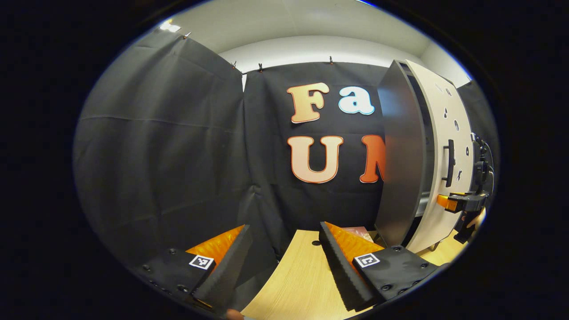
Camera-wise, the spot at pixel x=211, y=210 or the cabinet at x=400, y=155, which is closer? cabinet at x=400, y=155
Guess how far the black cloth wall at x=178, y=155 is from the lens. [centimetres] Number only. 42.0
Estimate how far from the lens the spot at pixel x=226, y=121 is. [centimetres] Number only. 70.4
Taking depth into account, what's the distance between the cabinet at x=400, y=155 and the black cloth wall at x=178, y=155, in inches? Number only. 33.3
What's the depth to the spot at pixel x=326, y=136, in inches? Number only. 31.3
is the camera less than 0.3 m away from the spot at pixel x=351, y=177 no
